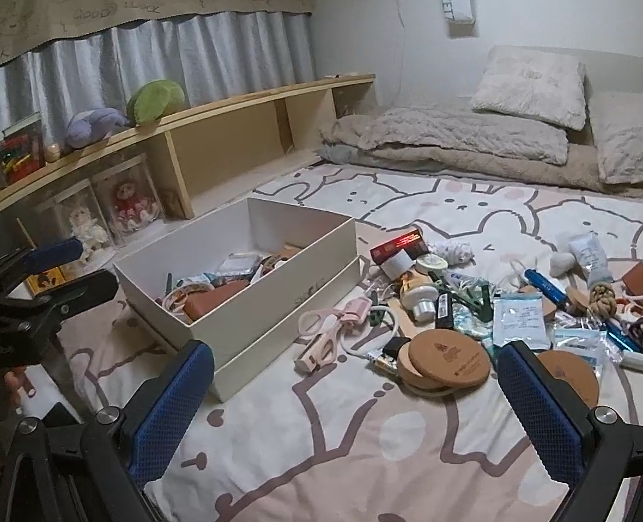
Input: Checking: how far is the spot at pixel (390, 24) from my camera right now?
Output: Its depth is about 119 cm.
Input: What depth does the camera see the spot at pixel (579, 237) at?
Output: It's about 44 cm away.
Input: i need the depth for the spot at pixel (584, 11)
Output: I'd estimate 67 cm.
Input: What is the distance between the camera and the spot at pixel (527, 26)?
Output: Approximately 86 cm.
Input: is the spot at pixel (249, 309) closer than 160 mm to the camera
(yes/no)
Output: no
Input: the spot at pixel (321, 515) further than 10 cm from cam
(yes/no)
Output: yes
